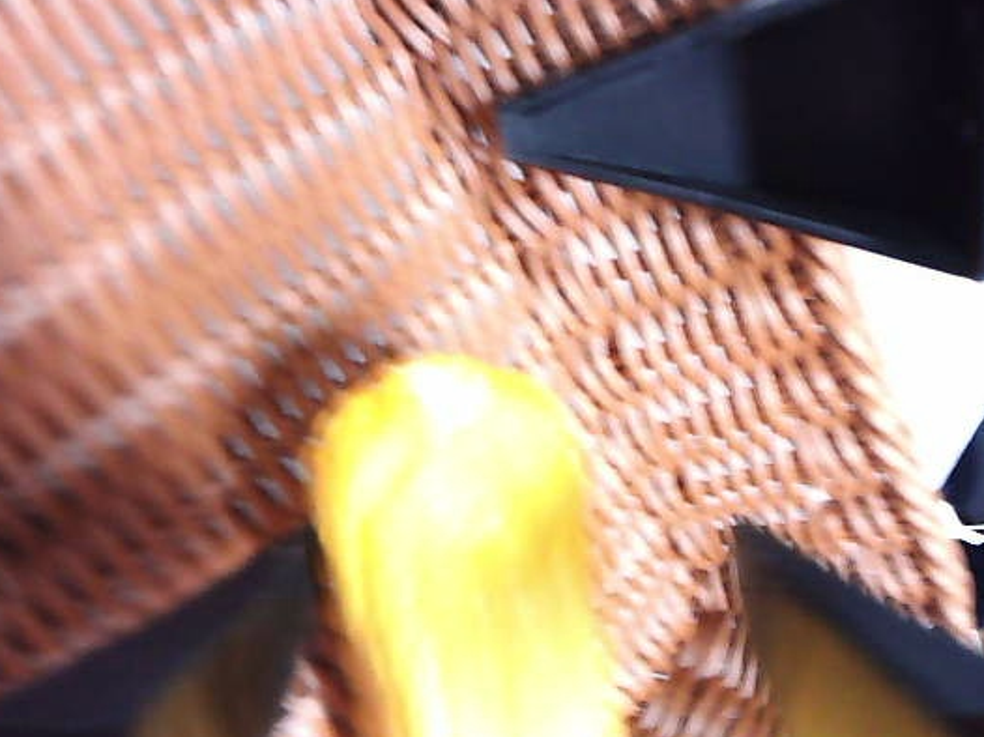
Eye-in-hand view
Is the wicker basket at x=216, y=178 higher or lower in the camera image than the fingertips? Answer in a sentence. The wicker basket at x=216, y=178 is higher in the camera image.
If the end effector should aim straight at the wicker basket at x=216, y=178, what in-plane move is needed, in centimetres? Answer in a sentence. The gripper is lined up with the wicker basket once it moves 5.0 cm left and 5.3 cm up.
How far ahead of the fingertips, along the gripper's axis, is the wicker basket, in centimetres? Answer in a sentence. The gripper's remaining advance to be level with the wicker basket is 2.5 cm.
